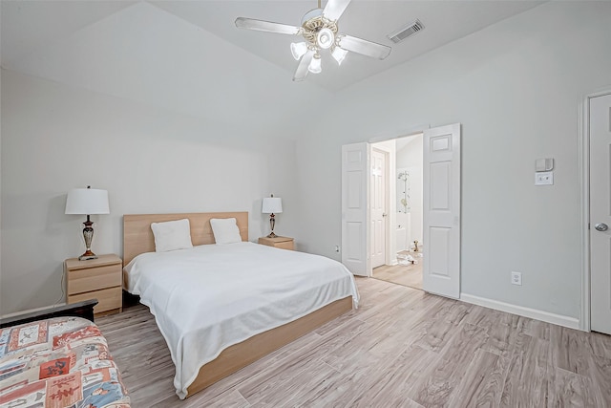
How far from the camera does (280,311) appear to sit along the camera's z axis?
2.14 meters

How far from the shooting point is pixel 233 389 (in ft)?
5.59

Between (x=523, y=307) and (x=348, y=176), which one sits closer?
(x=523, y=307)

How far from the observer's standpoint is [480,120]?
300 cm

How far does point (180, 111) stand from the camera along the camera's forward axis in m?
3.73

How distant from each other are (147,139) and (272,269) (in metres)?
2.58

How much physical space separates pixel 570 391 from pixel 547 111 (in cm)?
242

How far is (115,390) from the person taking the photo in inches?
38.9

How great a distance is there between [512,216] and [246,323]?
2912 mm

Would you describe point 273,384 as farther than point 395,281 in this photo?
No

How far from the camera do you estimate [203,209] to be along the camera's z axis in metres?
4.05

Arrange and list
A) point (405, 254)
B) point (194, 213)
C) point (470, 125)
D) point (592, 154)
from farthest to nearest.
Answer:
point (405, 254)
point (194, 213)
point (470, 125)
point (592, 154)

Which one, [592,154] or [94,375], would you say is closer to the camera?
[94,375]

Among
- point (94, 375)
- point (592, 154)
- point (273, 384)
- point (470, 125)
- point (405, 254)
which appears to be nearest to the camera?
point (94, 375)

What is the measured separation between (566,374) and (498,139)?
2.20 meters

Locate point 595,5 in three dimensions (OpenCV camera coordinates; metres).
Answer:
(2.60, -1.78, 2.33)

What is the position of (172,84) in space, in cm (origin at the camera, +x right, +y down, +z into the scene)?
(-170, -152, 332)

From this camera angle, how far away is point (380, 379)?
5.88 feet

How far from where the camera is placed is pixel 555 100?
2.55 meters

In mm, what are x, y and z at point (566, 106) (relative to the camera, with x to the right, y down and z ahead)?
(2504, -934, 2490)

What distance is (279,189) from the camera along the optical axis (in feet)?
16.6

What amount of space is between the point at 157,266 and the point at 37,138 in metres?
1.90

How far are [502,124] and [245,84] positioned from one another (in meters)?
3.26
